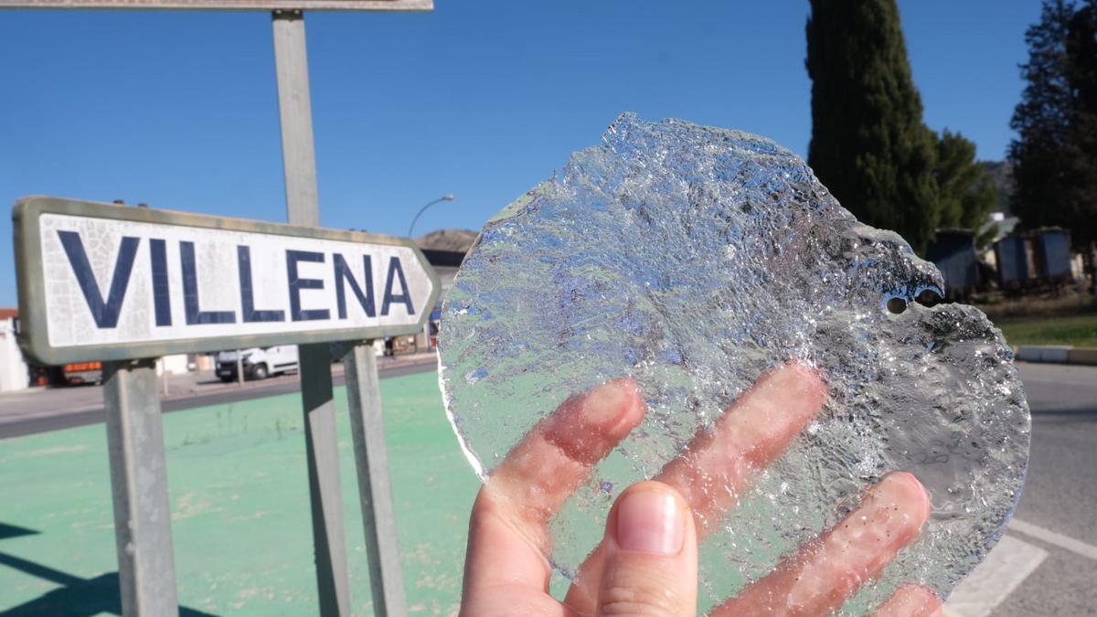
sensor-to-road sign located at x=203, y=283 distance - 2.6 m
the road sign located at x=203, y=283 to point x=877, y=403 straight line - 1.8 m
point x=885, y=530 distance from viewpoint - 1.7 m
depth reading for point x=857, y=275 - 1.9 m
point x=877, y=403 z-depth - 1.8 m
